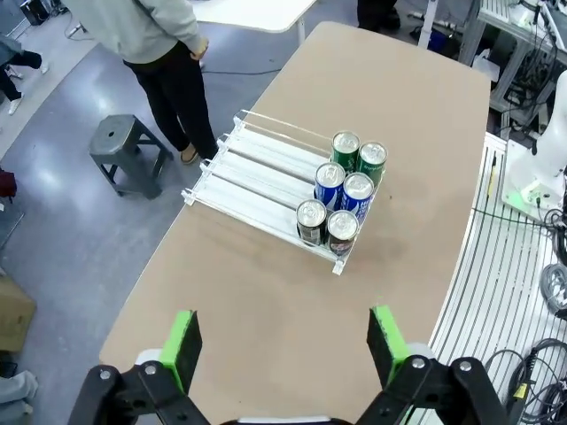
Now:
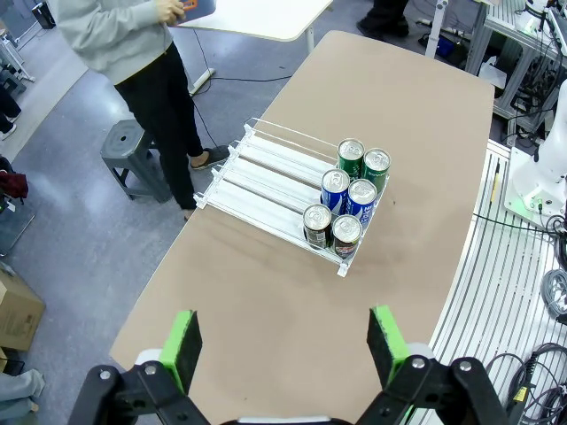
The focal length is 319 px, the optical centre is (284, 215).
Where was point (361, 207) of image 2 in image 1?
[358, 202]
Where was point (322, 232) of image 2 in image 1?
[317, 229]
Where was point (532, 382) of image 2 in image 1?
[532, 378]
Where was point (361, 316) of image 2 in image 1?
[357, 314]
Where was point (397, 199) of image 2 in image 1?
[393, 193]
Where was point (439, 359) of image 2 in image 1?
[438, 357]
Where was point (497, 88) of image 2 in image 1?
[491, 81]
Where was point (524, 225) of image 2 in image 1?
[522, 219]
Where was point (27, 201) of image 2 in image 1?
[16, 200]
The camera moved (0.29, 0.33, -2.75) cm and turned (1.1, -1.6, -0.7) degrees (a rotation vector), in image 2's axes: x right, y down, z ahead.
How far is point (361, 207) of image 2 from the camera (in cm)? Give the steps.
Match in image 1: (358, 202)
Lens distortion: small
Without the rotation = (358, 202) rotated by (-1.1, 1.6, 0.7) degrees = (368, 209)
Parallax in x = 368 - 361 = 7 px, too small to triangulate
Estimated depth ≈ 55.7 cm
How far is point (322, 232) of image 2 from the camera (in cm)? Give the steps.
Match in image 1: (317, 229)
Lens distortion: small
Without the rotation = (317, 229) rotated by (-1.1, 1.6, 0.7) degrees = (326, 236)
Parallax in x = 326 - 322 = 4 px, too small to triangulate
Estimated depth ≈ 56.5 cm
